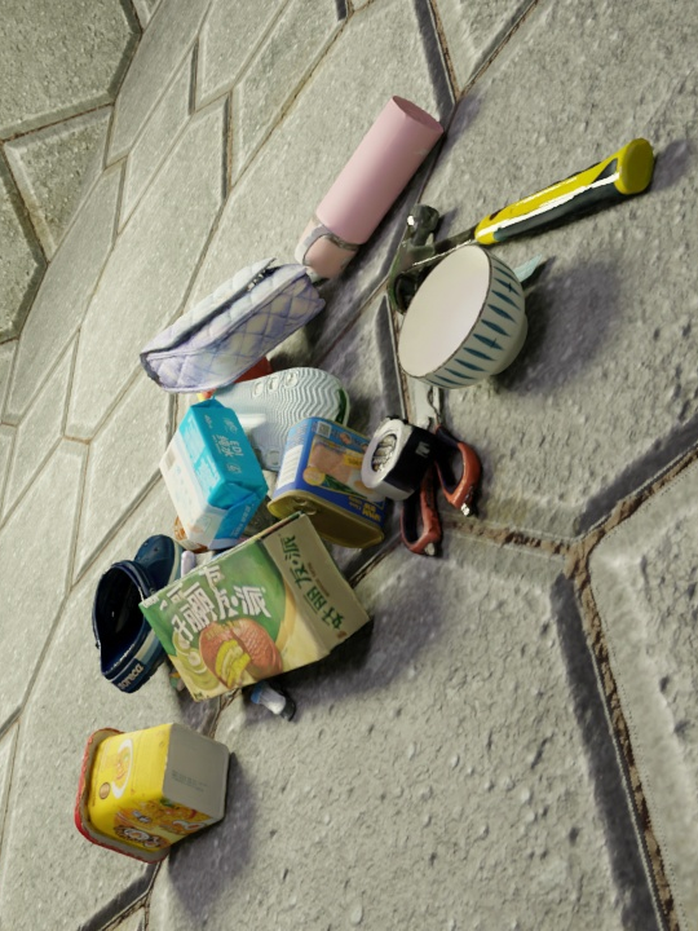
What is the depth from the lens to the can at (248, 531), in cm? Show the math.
Opposite edges: (176, 540), (273, 515)
Physical span across the line of sight ≈ 11.0 cm
Span in pixels = √((273 - 176)² + (540 - 515)²) = 100 px
Focal length ≈ 1190 px
Depth = focal length · physical span / span in pixels = 1190 · 11.0 / 100 = 130.9 cm
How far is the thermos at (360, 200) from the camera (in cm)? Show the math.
Opposite edges: (422, 109), (309, 270)
Physical span across the line of sight ≈ 21.0 cm
Span in pixels = √((422 - 309)² + (270 - 109)²) = 197 px
Depth = focal length · physical span / span in pixels = 1190 · 21.0 / 197 = 126.9 cm
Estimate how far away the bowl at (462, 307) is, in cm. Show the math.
Opposite edges: (461, 245), (460, 388)
Physical span across the line of sight ≈ 11.5 cm
Span in pixels = √((461 - 460)² + (388 - 245)²) = 143 px
Depth = focal length · physical span / span in pixels = 1190 · 11.5 / 143 = 95.7 cm
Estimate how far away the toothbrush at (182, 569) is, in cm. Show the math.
Opposite edges: (188, 550), (174, 689)
Physical span across the line of sight ≈ 14.5 cm
Span in pixels = √((188 - 174)² + (689 - 550)²) = 140 px
Depth = focal length · physical span / span in pixels = 1190 · 14.5 / 140 = 123.2 cm
